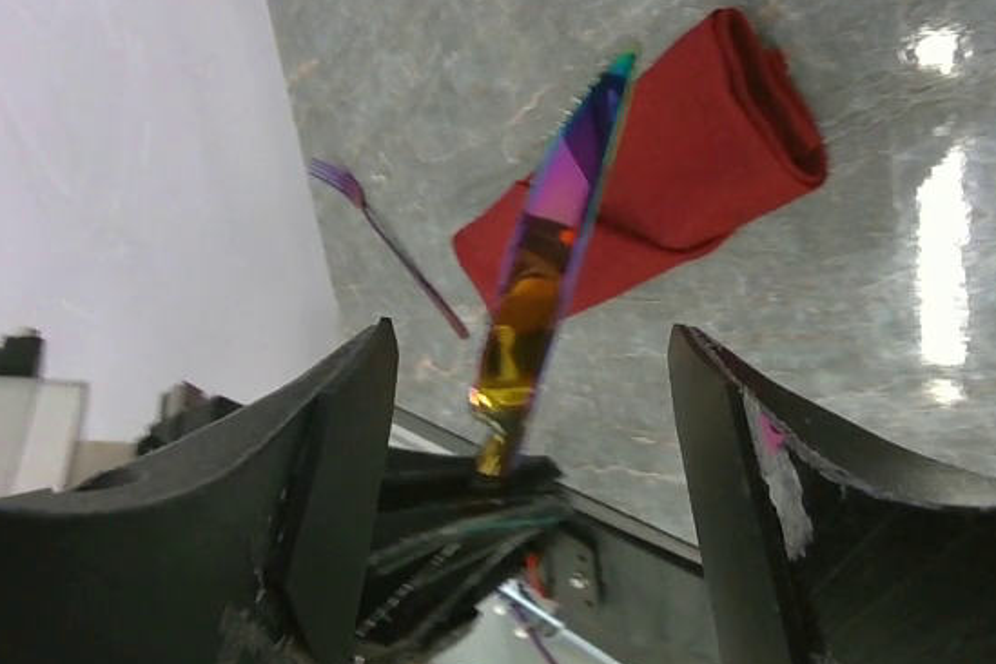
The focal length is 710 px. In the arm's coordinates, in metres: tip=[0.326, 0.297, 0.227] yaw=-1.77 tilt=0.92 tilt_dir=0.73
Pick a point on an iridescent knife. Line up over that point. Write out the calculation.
Iridescent knife: at (554, 229)
Going straight down, the gripper lands at: (913, 159)
Gap right in the image ≈ -0.011 m
Gap up in the image ≈ 0.017 m (measured parallel to the ground, though from here the point appears below the landing spot)
Image right, in the arm's axes = (cos(yaw), sin(yaw)) = (cos(-1.77), sin(-1.77)) = (-0.198, -0.980)
Image up, in the arm's axes = (-sin(yaw), cos(yaw)) = (0.980, -0.198)
Move = gap right · image right + gap up · image up = -0.011 · (-0.198, -0.980) + 0.017 · (0.980, -0.198) = (0.019, 0.007) m
Target = tip + move = (0.326, 0.297) + (0.019, 0.007) = (0.345, 0.304) m
Length of the move = √(0.019² + 0.007²) = 0.02025 m
Lined up already (within 0.02 m)? 0.02025 ≥ 0.02, so no
